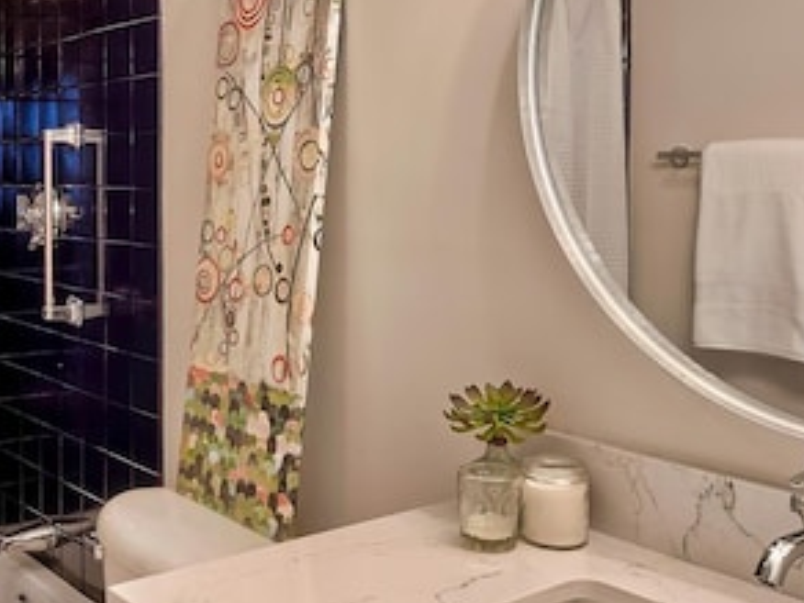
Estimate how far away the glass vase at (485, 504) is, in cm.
127.9
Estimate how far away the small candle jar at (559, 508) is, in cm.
127.9
